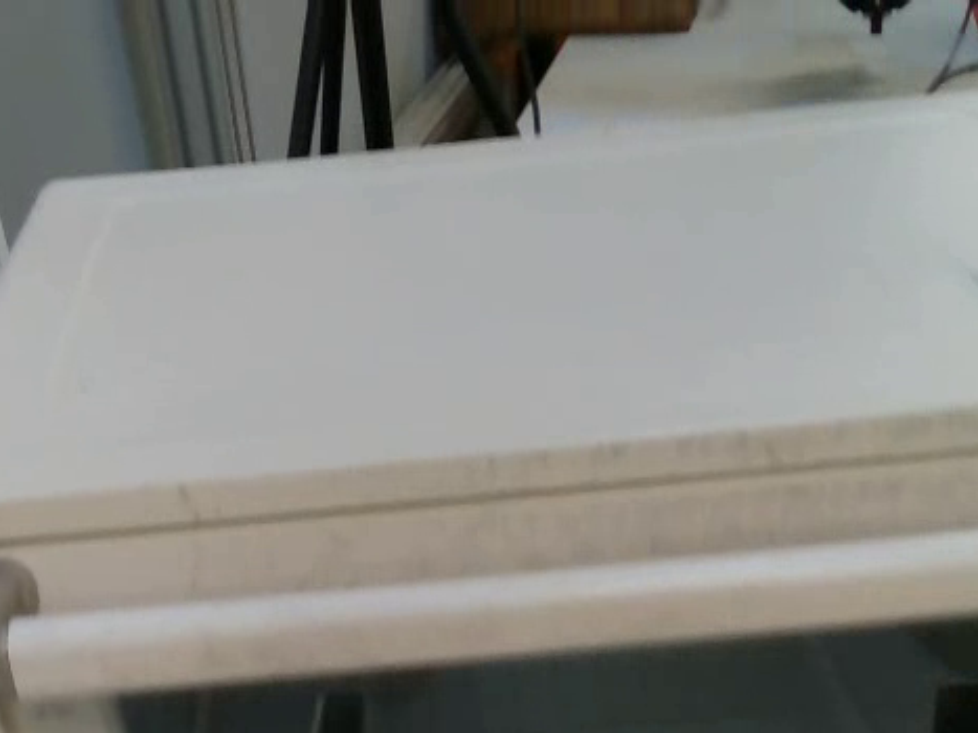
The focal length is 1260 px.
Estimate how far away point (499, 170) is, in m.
0.61
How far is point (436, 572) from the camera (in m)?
0.41
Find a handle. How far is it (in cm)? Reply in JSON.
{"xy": [539, 608], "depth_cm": 36.1}
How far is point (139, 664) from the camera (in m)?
0.36
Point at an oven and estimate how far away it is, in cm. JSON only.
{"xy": [539, 317], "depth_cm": 46.7}
